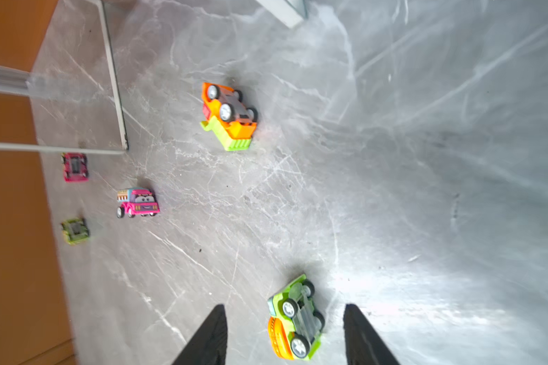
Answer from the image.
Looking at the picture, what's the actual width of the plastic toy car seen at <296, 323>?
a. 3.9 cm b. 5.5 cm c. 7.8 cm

a

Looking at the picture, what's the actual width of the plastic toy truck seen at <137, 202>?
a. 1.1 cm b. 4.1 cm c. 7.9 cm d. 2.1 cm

b

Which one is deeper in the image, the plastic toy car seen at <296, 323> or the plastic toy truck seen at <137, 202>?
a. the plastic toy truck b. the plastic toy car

a

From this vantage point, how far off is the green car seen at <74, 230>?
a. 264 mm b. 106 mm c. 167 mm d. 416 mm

d

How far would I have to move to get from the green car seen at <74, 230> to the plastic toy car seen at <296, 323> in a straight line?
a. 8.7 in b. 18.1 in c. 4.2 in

b

